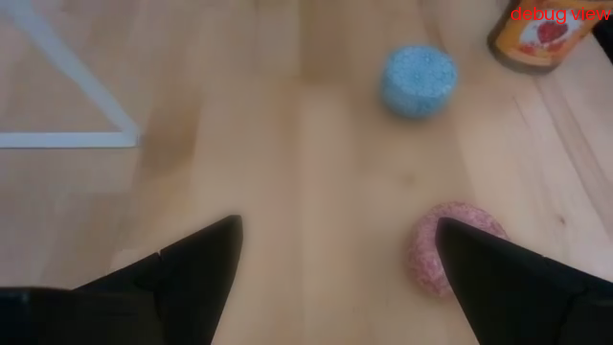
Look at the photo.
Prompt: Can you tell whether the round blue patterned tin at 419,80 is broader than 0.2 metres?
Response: Nope.

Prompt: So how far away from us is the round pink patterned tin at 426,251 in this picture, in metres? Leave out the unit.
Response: 0.195

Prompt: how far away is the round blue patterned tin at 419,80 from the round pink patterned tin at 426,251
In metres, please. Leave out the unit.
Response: 0.145

